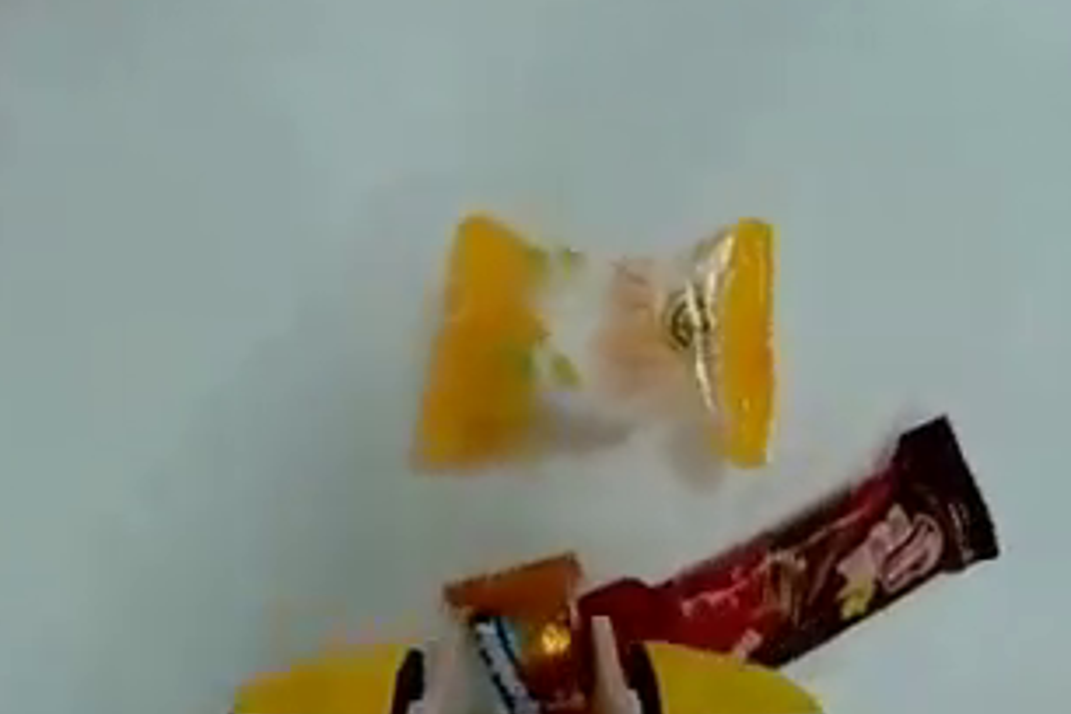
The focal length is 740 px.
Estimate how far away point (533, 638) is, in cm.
13.7
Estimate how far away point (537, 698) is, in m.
0.13
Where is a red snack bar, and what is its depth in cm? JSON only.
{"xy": [775, 596], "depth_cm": 13.6}
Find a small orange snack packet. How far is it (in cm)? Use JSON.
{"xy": [565, 348], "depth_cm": 14.3}
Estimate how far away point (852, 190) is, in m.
0.18
